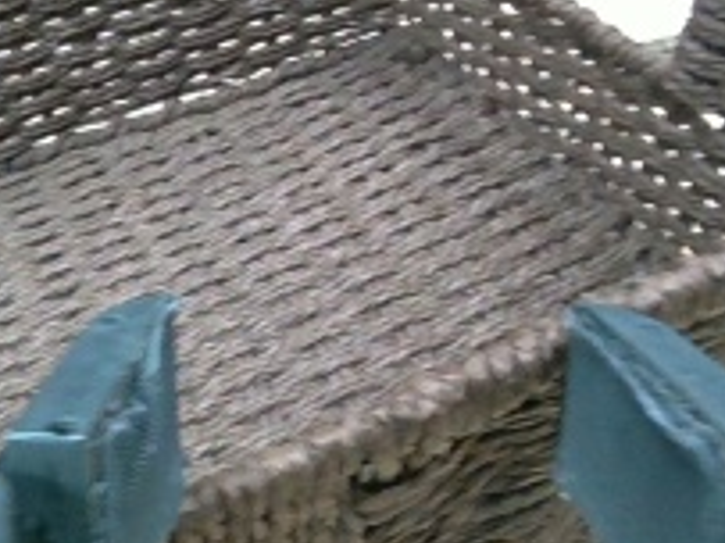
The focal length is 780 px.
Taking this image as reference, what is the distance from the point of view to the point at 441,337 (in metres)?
0.256

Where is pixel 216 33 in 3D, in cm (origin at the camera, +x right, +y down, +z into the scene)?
(-6.5, -10.4, 34.2)

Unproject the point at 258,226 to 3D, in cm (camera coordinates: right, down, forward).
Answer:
(-3.9, -1.7, 29.2)

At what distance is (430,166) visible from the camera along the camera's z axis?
312mm

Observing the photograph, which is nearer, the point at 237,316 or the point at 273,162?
the point at 237,316

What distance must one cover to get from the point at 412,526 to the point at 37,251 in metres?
0.203

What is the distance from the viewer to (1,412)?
24.1 centimetres

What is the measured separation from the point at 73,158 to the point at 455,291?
174mm

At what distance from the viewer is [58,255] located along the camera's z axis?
0.287 metres

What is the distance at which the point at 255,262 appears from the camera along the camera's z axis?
28.0 centimetres

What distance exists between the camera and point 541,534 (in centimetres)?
17.3

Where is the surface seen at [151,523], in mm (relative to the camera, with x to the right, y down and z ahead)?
(-23, 27, 82)

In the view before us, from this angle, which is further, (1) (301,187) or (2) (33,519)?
(1) (301,187)

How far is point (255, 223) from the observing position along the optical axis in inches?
11.54

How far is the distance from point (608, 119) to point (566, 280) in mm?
64

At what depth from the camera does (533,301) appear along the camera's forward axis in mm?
264

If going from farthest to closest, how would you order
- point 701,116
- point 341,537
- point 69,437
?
point 701,116 > point 341,537 > point 69,437

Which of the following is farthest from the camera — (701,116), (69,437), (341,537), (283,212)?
(283,212)

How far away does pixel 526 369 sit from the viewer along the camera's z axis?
0.354ft

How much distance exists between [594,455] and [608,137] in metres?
0.217

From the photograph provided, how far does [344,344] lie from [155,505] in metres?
0.172

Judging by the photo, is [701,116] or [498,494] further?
[701,116]

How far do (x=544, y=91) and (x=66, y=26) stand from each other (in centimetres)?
19.3
